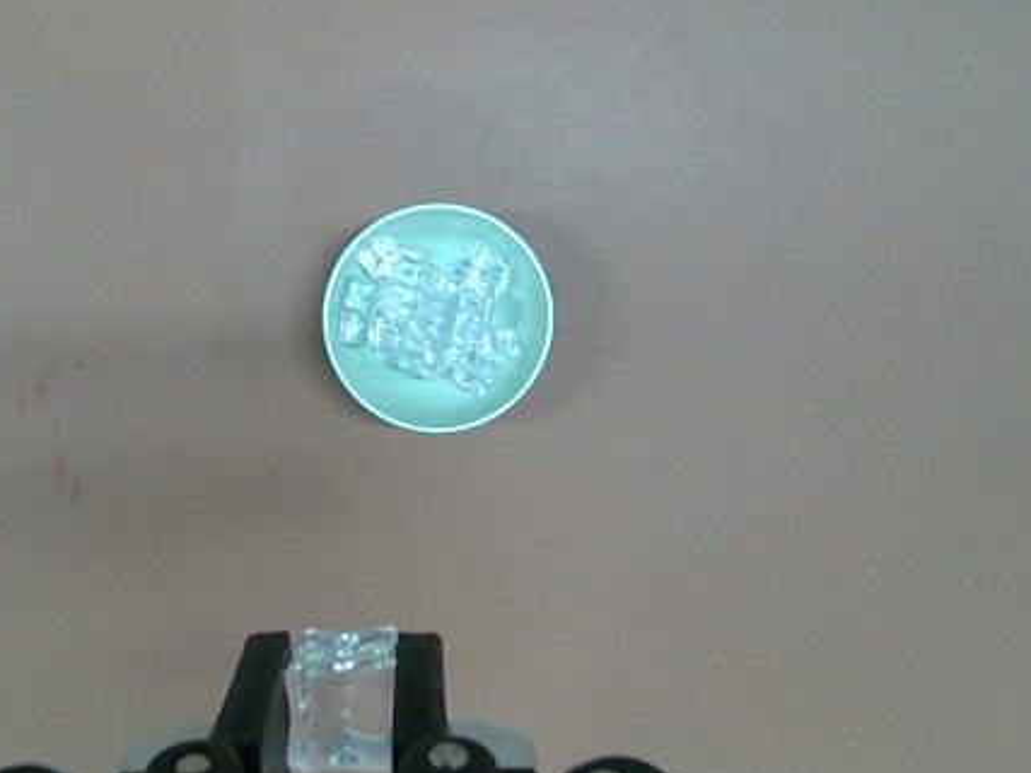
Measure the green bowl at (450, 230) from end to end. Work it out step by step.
Real size ≈ 13.5 cm
Edges: (438, 204), (438, 431)
Size in the image = 431 - 204 = 227 px
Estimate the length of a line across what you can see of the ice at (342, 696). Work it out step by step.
Real size ≈ 2.1 cm
Edges: (340, 628), (345, 768)
Size in the image = √((345 - 340)² + (768 - 628)²) = 140 px
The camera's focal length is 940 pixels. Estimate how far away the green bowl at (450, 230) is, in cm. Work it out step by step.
Depth = focal length × real size / size in the image = 940 × 13.5 / 227 = 55.9 cm
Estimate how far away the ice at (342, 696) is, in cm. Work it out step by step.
Depth = focal length × real size / size in the image = 940 × 2.1 / 140 = 14.1 cm
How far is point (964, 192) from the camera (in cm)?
58.4
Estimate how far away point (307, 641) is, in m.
0.156
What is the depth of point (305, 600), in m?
0.624
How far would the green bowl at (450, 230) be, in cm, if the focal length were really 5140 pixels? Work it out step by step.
Depth = focal length × real size / size in the image = 5140 × 13.5 / 227 = 305.7 cm
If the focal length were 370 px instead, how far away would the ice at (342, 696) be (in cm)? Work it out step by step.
Depth = focal length × real size / size in the image = 370 × 2.1 / 140 = 5.5 cm
